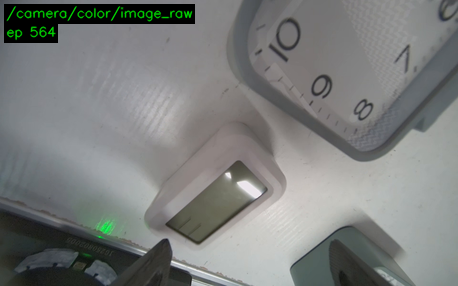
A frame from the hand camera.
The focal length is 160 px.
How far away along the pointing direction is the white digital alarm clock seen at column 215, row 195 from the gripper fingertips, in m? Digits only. 0.017
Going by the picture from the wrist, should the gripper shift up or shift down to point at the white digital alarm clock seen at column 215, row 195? up
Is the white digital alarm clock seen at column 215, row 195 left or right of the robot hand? left
